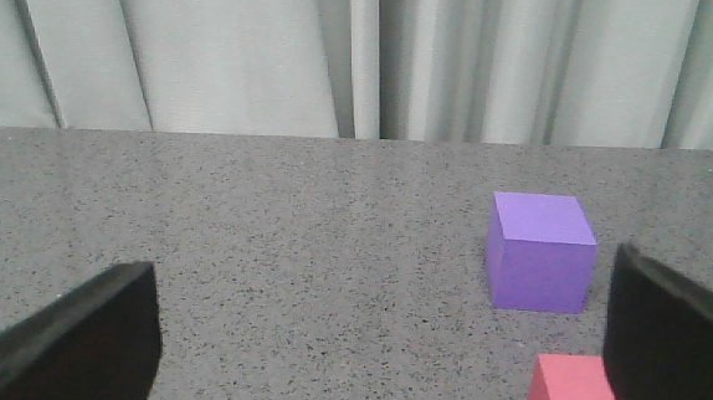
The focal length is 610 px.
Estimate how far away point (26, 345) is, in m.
0.066
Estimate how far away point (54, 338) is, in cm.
6.8
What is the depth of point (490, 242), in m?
0.452
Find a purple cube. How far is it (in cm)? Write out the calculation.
Position in the image: (540, 237)
Opposite edges: (536, 310), (545, 195)
Size in pixels = √((545 − 536)² + (310 − 195)²) = 115 px
Physical size ≈ 8.2 cm
Distance from the camera = focal length × physical size ÷ size in pixels = 610 × 8.2 ÷ 115 = 43.5 cm
